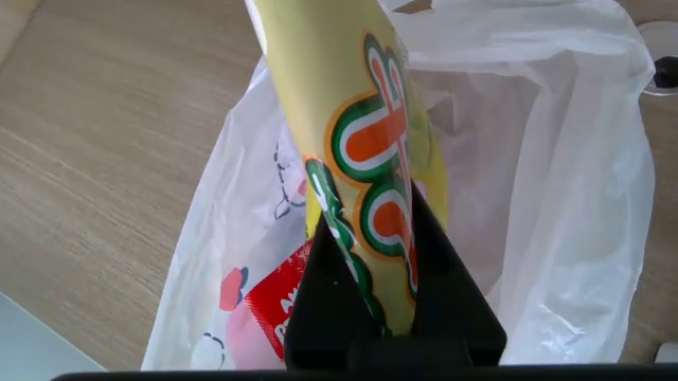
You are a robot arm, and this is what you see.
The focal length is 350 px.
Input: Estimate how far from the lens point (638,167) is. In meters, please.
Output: about 0.228m
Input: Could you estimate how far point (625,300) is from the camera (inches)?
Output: about 8.4in
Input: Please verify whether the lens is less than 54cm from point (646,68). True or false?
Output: true
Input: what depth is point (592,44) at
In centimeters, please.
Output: about 24.8cm
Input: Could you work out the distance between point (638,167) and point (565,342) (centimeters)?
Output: about 12.4cm
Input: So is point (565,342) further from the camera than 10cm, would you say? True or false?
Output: true
